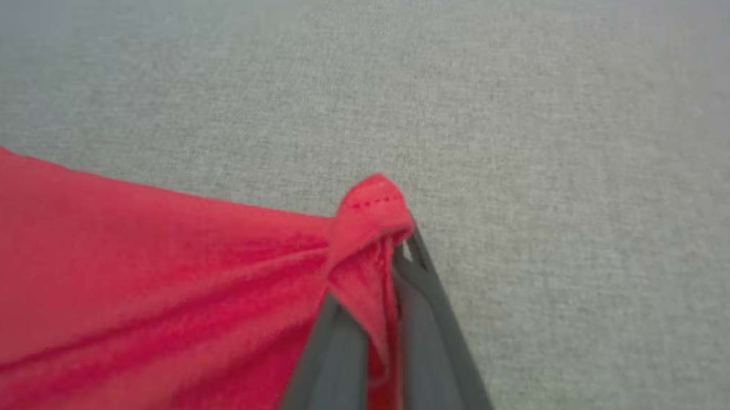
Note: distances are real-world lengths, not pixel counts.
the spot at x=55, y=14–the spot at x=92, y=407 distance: 23.1 cm
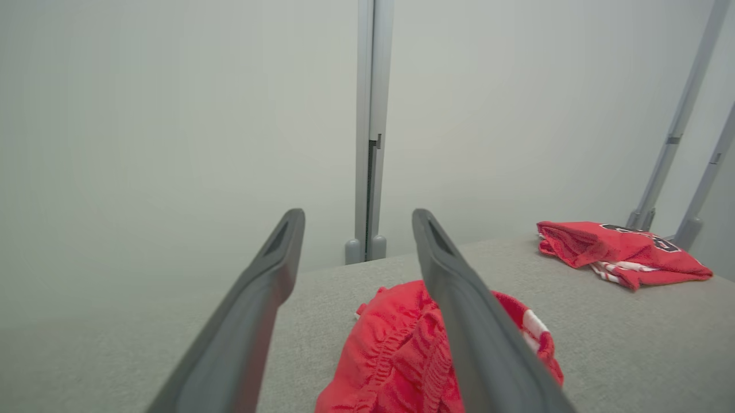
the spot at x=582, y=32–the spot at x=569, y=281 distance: 58.1 cm
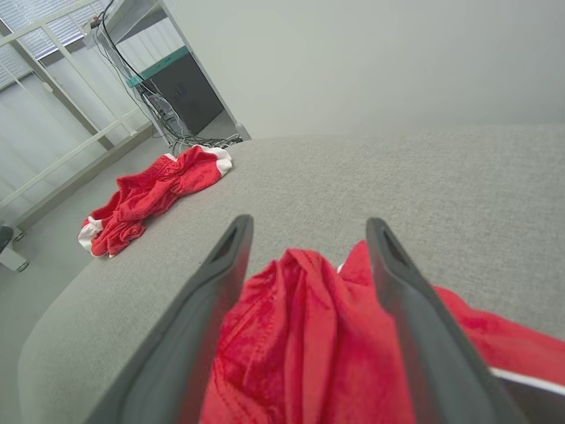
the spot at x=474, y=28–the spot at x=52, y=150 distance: 349.4 cm
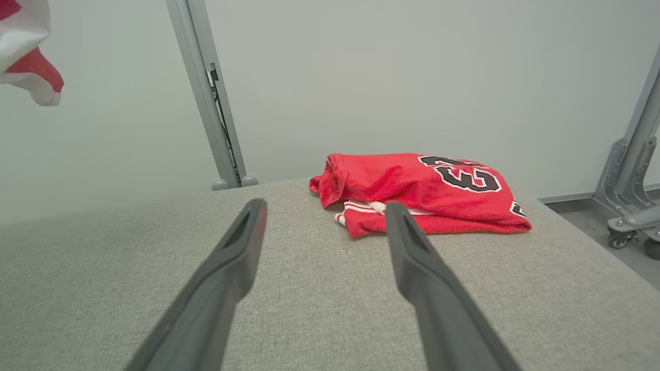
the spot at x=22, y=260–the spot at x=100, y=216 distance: 9.8 cm
